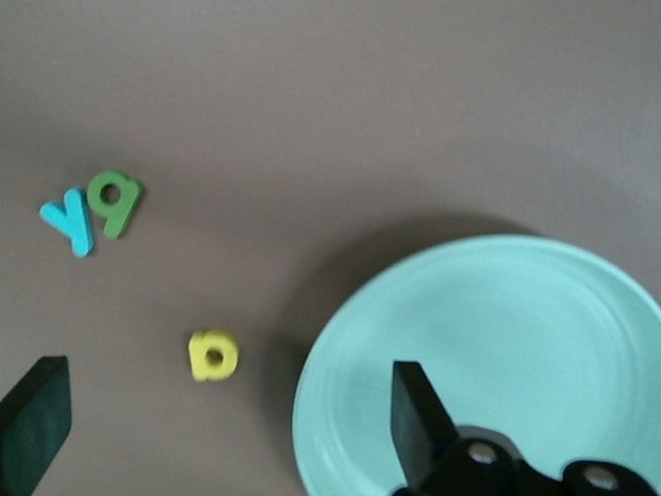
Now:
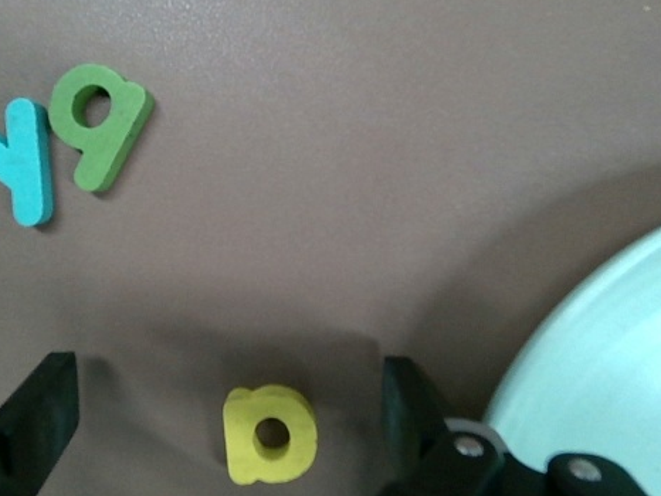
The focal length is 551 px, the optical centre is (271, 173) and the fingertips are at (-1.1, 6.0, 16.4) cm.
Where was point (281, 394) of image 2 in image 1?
[219, 334]
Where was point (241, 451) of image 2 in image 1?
[199, 364]
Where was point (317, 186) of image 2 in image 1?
[238, 227]
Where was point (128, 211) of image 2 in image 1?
[133, 245]
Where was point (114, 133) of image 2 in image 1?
[123, 208]
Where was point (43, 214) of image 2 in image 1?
[88, 250]
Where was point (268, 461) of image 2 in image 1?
[212, 369]
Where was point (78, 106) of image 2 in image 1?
[103, 194]
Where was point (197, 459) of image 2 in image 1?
[177, 369]
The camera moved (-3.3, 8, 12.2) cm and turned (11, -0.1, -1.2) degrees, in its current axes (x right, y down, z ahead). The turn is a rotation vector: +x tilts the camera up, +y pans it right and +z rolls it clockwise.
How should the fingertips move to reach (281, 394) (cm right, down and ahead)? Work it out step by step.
Match in image 1: (219, 334)
Lens distortion: small
Corrected for the turn = (219, 334) rotated by (-11, 0.1, 1.2) degrees = (211, 456)
Shift in x = 211 - 281 = -70 px
Pixels from centre = 211 - 271 = -60 px
Depth = (focal length * move right - pixels from centre * move ahead) / shift = (551 * (-3.3) - (-60) * 12.2) / (-70) = (-1818.3 - (-732)) / (-70) = -1086.3 / (-70) = 15.5 cm
Right of the camera = (x - centre x) * depth / focal length = (281 - 271) * 15.5 / 551 = 0.3 cm
Down from the camera = (y - centre y) * depth / focal length = (394 - 173) * 15.5 / 551 = 6.2 cm
From the fingertips = (right, down, depth) - fingertips = (0.3, 6.2, 15.5) - (-1.1, 6.0, 16.4) = (1.4, 0.2, -0.9) cm
Between the fingers? yes
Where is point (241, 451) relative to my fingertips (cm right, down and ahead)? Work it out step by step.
Match in image 1: (199, 364)
Lens distortion: small
Corrected for the turn = (199, 364) rotated by (-11, 0.1, 1.2) degrees = (188, 491)
Shift in x = 188 - 241 = -53 px
Pixels from centre = 188 - 271 = -83 px
Depth = (focal length * move right - pixels from centre * move ahead) / shift = (551 * (-3.3) - (-83) * 12.2) / (-53) = (-1818.3 - (-1012.6)) / (-53) = -805.7 / (-53) = 15.2 cm
Right of the camera = (x - centre x) * depth / focal length = (241 - 271) * 15.2 / 551 = -0.8 cm
Down from the camera = (y - centre y) * depth / focal length = (451 - 173) * 15.2 / 551 = 7.7 cm
From the fingertips = (right, down, depth) - fingertips = (-0.8, 7.7, 15.2) - (-1.1, 6.0, 16.4) = (0.3, 1.7, -1.2) cm
Between the fingers? maybe
